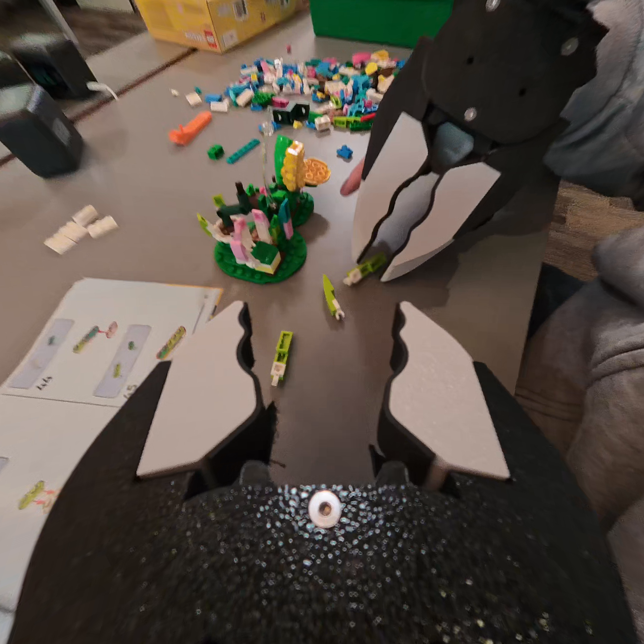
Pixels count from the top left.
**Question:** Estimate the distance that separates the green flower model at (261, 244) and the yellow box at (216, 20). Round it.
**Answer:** 49 centimetres

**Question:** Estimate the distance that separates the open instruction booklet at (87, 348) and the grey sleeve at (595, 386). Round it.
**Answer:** 32 centimetres

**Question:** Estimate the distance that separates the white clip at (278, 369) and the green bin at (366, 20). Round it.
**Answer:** 56 centimetres

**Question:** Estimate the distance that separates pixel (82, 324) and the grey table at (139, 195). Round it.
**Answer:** 15 centimetres

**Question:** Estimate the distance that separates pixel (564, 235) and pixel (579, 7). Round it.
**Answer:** 138 centimetres

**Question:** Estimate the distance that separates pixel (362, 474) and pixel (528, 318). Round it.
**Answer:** 15 centimetres

